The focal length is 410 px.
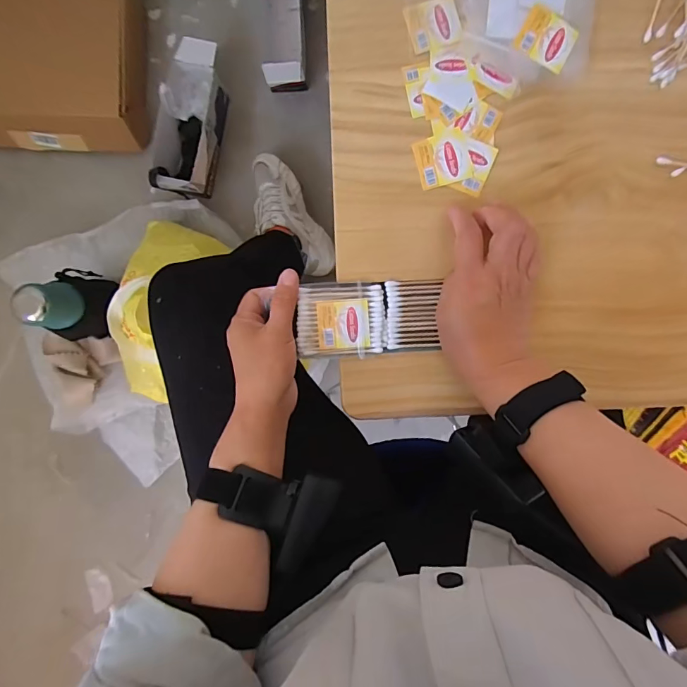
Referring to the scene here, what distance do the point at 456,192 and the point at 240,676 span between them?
37.6 centimetres

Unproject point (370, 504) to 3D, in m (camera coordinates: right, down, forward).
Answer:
(0.026, 0.157, 0.396)

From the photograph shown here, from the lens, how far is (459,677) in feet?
0.54

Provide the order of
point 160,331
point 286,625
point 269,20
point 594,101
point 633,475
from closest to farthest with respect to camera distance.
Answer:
1. point 633,475
2. point 286,625
3. point 594,101
4. point 160,331
5. point 269,20

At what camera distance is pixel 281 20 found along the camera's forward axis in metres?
0.87

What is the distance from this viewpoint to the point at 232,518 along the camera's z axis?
276 millimetres

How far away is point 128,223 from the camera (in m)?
0.84

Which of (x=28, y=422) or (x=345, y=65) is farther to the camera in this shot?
(x=28, y=422)

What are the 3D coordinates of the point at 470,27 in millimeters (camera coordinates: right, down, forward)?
(104, -258, 332)

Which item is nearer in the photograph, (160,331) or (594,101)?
(594,101)

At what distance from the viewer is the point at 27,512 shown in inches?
36.40

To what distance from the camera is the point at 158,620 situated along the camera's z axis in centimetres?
23.7

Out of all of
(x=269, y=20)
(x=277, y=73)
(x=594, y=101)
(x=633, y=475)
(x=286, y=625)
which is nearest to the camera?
(x=633, y=475)

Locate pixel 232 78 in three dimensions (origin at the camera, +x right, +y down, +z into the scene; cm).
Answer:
(-22.6, -54.0, 82.9)

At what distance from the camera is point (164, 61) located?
0.87 m

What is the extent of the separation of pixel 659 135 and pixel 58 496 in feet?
4.01

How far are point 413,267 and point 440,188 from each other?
0.07 m

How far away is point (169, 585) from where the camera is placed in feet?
0.83

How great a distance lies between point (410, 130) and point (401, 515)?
355 mm

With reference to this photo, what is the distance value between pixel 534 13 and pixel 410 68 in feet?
0.34

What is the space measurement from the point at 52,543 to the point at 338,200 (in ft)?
3.49

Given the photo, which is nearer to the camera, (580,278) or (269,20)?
(580,278)

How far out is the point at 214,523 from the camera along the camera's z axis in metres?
0.27
